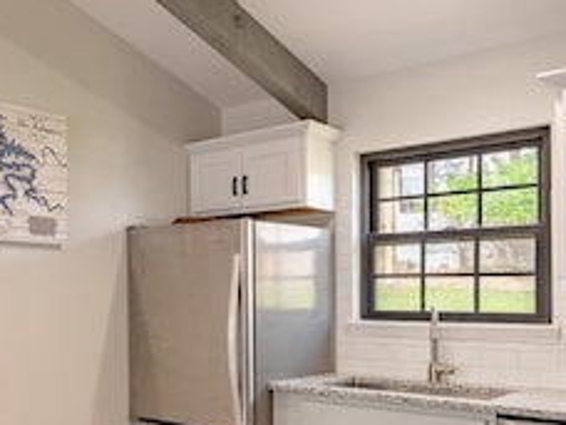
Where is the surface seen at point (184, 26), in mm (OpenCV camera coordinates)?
(-470, -843, 3499)

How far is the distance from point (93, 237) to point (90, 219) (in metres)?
0.09

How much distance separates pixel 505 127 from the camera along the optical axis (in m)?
3.64

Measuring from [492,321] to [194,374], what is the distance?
4.52 ft

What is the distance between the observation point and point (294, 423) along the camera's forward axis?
337 cm

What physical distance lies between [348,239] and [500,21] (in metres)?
1.18

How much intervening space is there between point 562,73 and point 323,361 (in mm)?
1662

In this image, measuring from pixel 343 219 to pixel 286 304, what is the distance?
2.12 ft

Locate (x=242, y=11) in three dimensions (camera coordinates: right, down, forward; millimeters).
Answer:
(-214, -901, 3532)

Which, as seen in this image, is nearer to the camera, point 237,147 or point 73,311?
point 73,311

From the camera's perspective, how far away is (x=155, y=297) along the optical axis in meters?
3.59

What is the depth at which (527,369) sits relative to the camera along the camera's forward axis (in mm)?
3479

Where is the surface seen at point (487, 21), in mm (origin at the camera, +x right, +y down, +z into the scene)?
(823, -793, 3530)

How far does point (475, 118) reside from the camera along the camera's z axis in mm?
3715

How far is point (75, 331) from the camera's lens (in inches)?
133

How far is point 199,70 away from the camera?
4066 millimetres

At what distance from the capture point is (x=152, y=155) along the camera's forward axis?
3.95 meters

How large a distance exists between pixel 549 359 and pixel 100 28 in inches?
101

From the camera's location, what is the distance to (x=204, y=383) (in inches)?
133
